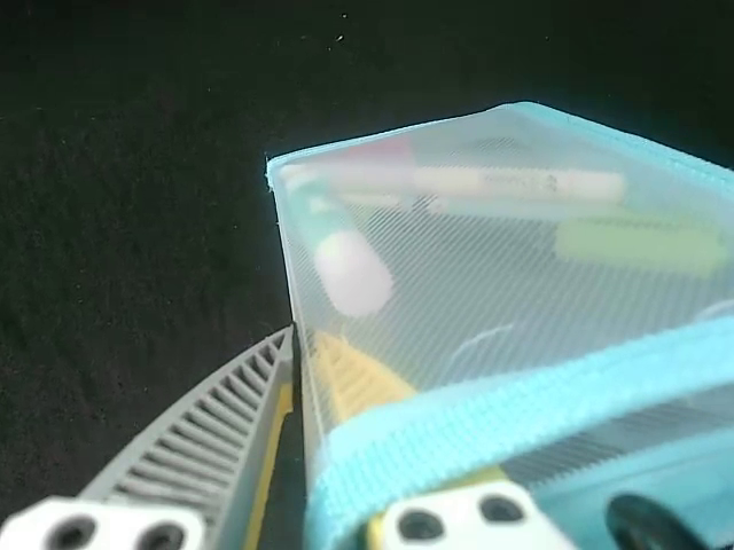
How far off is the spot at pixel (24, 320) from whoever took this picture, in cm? 35 cm.
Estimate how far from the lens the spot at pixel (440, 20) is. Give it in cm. 35 cm.
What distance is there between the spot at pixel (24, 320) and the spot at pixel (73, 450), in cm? 9 cm.
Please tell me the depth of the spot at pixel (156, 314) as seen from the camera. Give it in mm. 348 mm.
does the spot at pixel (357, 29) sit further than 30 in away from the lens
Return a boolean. False
